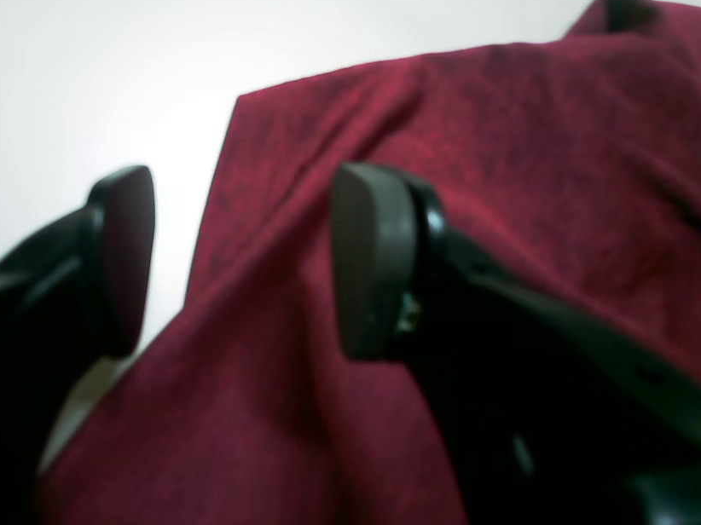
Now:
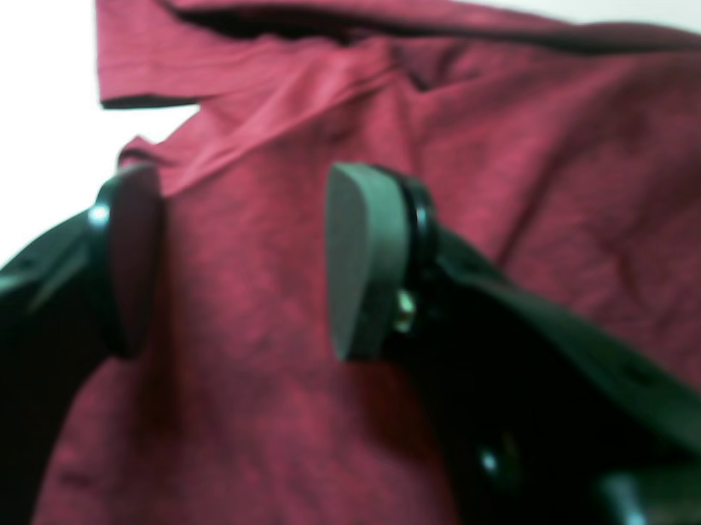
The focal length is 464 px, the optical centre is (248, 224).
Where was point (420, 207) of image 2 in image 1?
on the gripper
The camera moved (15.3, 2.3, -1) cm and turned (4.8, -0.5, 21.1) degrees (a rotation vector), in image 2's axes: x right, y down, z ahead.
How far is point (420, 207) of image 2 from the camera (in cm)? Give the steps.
Same point in image 1: it moves with the camera, so can't triangulate
Depth by eye ≈ 8.4 cm
